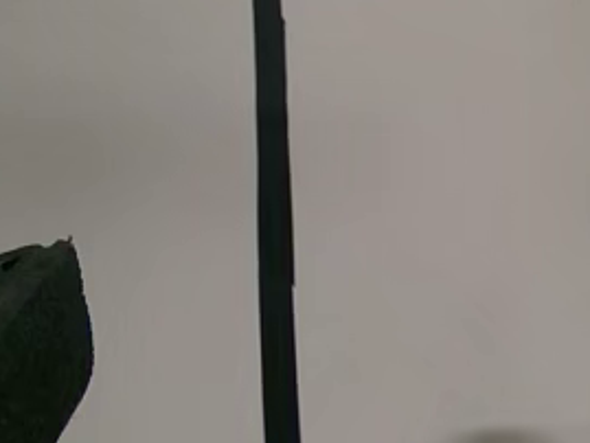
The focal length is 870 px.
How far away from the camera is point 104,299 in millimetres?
458

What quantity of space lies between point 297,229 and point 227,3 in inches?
6.19

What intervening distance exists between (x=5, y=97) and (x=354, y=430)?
0.852 ft

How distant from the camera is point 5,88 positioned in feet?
1.639

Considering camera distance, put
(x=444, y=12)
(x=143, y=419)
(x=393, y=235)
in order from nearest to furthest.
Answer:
(x=143, y=419) → (x=393, y=235) → (x=444, y=12)

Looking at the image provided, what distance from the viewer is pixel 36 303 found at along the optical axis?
0.107m

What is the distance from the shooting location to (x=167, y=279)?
468 millimetres

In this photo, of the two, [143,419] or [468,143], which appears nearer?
[143,419]

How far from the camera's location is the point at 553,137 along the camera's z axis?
0.550 m

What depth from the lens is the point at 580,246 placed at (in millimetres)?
518

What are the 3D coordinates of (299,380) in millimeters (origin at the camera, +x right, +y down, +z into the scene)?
(3, 82, 456)

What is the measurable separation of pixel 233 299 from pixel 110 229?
74mm

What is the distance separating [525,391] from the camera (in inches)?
18.60

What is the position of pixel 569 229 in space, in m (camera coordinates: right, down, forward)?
(0.171, 0.005, 0.522)

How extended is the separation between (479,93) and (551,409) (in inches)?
8.21

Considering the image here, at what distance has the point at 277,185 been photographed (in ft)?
1.644

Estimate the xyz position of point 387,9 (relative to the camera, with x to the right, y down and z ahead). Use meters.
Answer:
(0.062, -0.141, 0.569)

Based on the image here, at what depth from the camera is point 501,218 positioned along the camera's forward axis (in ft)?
1.696

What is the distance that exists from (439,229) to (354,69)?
11.8 centimetres

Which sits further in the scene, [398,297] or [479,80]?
[479,80]

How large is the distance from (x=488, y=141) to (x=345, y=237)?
120 mm

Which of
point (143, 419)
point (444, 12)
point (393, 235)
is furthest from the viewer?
point (444, 12)

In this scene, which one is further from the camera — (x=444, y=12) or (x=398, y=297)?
(x=444, y=12)
